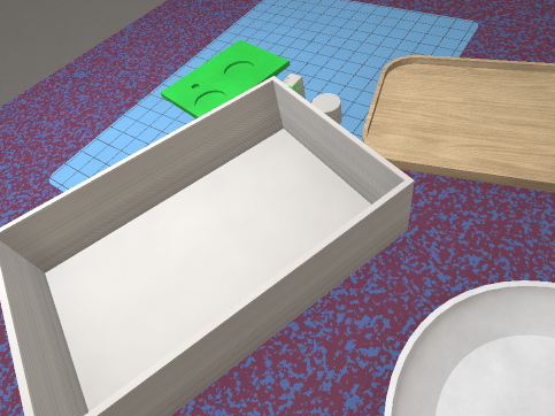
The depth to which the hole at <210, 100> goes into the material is 3 mm.
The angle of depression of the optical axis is 53 degrees.
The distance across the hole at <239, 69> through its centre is 44 mm.
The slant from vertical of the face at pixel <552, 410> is 90 degrees.
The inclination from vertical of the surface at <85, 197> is 0 degrees.
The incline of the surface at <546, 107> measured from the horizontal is 0 degrees.
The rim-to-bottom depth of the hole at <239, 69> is 4 mm.
